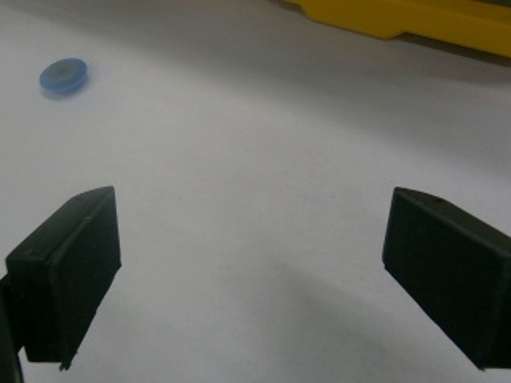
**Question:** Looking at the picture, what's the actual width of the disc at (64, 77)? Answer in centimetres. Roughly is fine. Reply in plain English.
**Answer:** Width-wise, the disc at (64, 77) comes in at 3cm.

